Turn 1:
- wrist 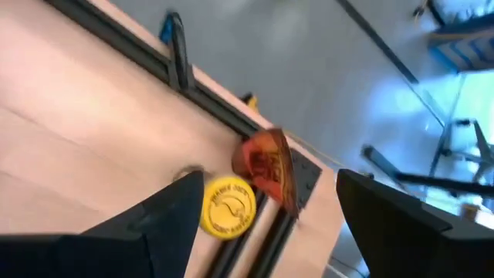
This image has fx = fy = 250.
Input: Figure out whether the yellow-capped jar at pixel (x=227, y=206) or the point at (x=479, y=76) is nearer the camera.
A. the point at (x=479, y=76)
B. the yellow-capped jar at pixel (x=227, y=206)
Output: B
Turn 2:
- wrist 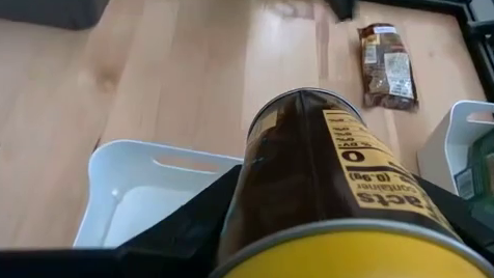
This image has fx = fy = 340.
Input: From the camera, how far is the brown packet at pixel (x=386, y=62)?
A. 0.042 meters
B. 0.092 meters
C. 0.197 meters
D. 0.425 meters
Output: D
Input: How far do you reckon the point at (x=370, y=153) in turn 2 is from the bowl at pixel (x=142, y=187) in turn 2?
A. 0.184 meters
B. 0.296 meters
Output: B
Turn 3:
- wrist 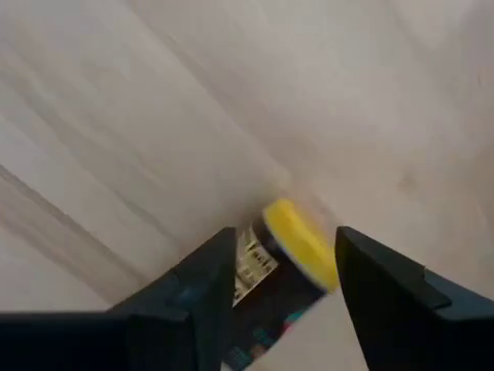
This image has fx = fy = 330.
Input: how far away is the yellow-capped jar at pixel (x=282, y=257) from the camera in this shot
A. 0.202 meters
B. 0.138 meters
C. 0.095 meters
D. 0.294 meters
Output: B
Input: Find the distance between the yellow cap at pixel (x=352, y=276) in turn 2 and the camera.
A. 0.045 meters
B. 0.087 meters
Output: A
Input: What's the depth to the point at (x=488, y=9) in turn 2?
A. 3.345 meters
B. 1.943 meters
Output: B
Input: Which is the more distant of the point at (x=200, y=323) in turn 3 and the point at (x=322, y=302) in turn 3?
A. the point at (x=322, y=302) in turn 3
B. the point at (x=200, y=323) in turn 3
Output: A
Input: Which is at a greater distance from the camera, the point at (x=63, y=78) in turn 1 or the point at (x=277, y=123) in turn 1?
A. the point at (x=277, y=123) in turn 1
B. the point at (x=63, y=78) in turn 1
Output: A
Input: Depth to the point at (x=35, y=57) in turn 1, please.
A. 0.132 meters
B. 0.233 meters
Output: B
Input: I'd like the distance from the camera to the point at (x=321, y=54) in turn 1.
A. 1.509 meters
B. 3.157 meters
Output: A
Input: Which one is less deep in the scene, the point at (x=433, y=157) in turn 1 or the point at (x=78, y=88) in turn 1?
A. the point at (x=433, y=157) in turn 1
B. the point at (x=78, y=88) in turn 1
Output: B
